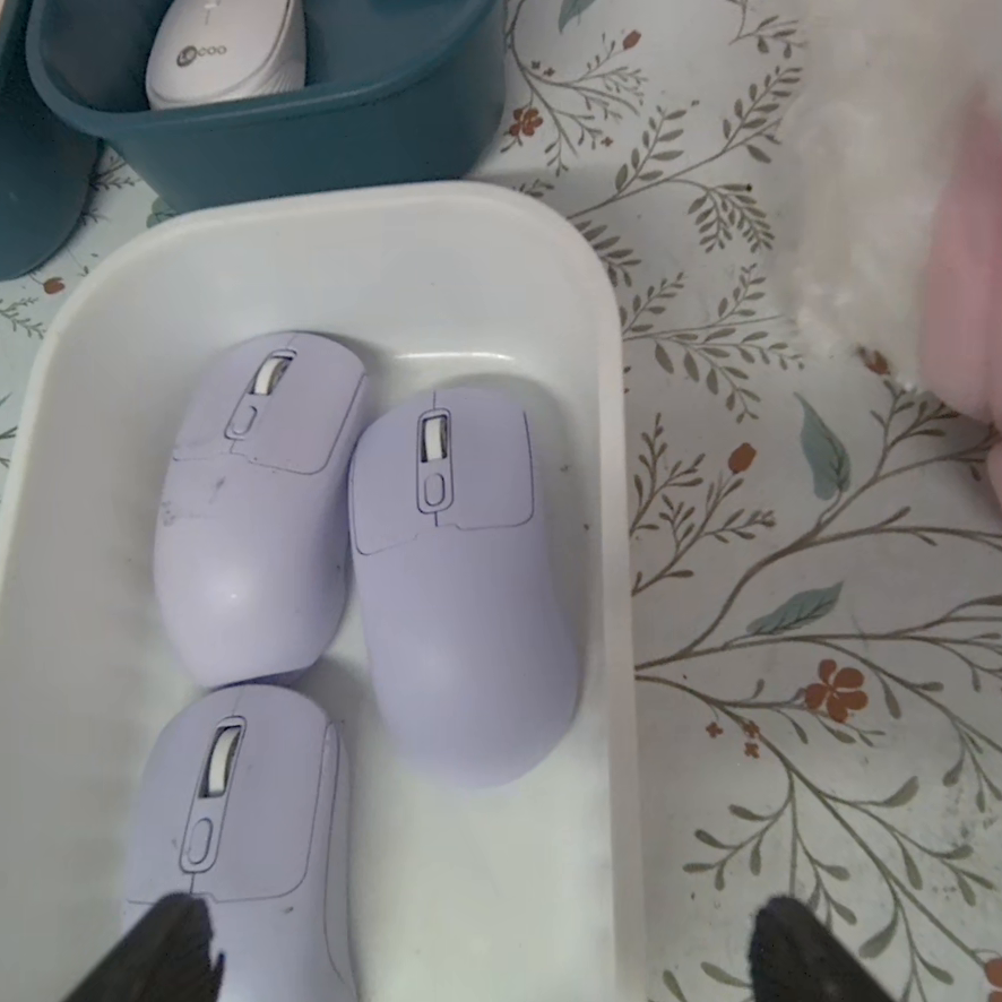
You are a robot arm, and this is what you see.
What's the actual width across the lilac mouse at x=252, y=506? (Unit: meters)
0.055 m.
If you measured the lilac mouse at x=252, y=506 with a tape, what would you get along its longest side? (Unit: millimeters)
106 mm.
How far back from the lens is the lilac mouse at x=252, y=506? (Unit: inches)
8.7 in.
